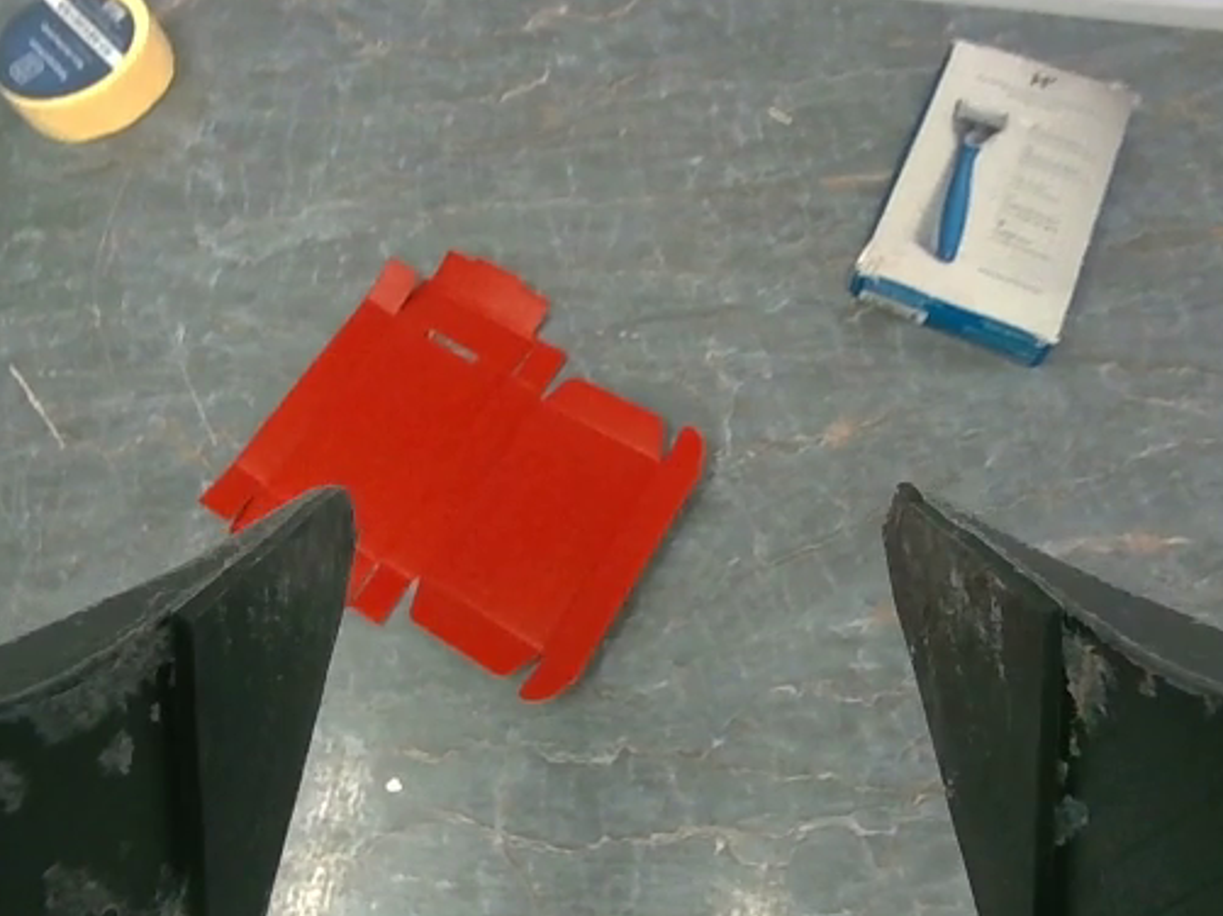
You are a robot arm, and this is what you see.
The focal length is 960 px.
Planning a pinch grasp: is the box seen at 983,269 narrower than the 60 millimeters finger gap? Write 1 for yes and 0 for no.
0
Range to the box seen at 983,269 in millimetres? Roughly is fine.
525
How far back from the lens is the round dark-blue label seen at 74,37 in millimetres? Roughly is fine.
617
